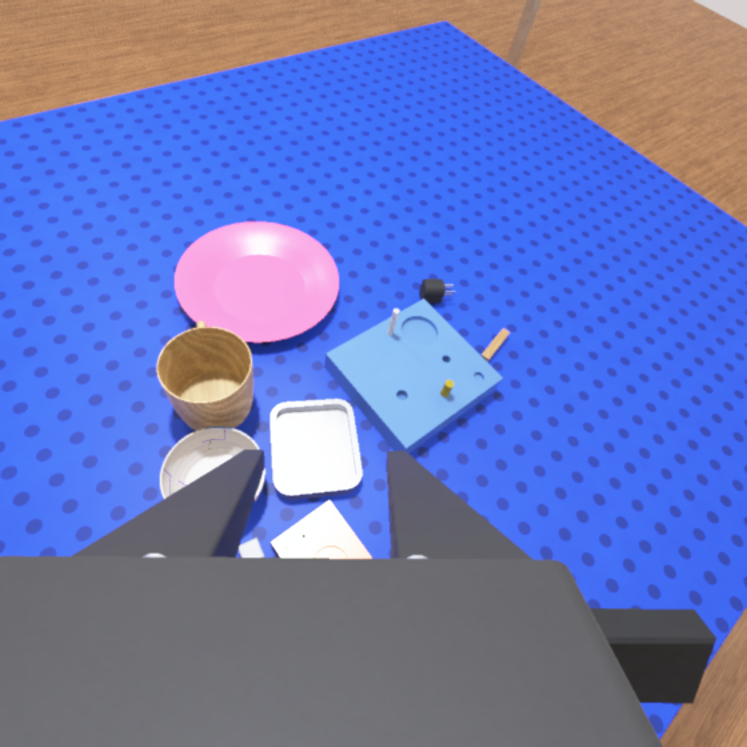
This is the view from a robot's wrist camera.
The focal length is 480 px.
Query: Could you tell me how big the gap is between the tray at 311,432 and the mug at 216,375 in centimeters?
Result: Approx. 2.6 centimetres.
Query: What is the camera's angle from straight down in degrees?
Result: Approx. 33°.
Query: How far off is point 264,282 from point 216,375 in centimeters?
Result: Approx. 16.3 centimetres.
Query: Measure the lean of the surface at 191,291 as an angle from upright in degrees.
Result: Approx. 64°.
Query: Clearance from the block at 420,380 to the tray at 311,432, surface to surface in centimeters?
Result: Approx. 1.4 centimetres.
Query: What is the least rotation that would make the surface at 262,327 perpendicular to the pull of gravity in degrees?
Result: Approx. 22°.
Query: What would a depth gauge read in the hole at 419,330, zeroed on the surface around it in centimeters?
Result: Approx. 0.7 centimetres.
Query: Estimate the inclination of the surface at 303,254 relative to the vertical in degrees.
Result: Approx. 65°.
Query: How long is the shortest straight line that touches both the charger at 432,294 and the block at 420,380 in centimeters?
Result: Approx. 1.4 centimetres.
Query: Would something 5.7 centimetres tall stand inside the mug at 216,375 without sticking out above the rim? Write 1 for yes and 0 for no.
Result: 1
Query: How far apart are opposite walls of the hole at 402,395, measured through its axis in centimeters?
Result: Approx. 1.4 centimetres.
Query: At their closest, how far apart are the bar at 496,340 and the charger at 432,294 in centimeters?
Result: Approx. 8.4 centimetres.
